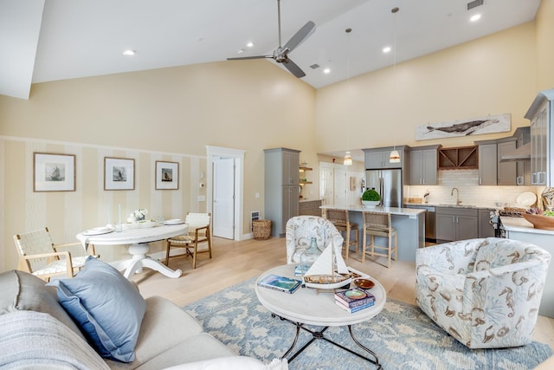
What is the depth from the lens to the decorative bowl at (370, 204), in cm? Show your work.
Edges: (361, 202), (380, 202)
Actual span across the line of sight: about 34.8 cm
Span in the image = 380 - 361 = 19 px
Focal length: about 240 px
Distance = focal length * actual span / span in the image = 240 * 34.8 / 19 = 439.6 cm
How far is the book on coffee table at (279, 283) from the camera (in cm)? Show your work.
Edges: (260, 279), (298, 288)
Actual span across the line of sight: about 32.7 cm
Span in the image = sqrt((298 - 260)^2 + (288 - 279)^2) = 39 px
Distance = focal length * actual span / span in the image = 240 * 32.7 / 39 = 201.2 cm
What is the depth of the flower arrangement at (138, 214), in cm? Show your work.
Edges: (128, 216), (147, 214)
Actual span across the line of sight: about 29.1 cm
Span in the image = sqrt((147 - 128)^2 + (216 - 214)^2) = 19 px
Distance = focal length * actual span / span in the image = 240 * 29.1 / 19 = 367.6 cm
